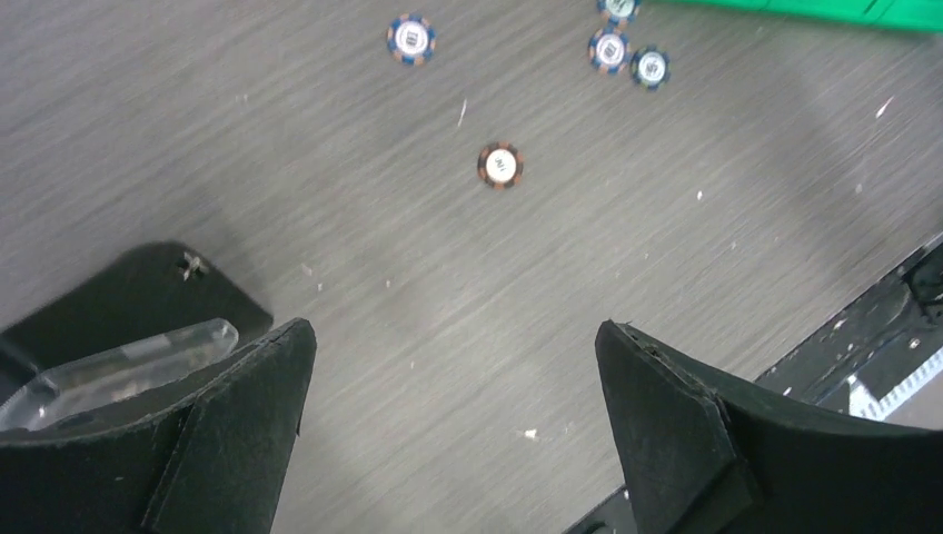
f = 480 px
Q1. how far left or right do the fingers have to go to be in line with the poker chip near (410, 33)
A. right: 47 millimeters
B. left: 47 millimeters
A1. B.

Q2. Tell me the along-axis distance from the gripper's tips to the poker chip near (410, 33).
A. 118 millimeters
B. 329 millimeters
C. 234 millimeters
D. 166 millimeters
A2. B.

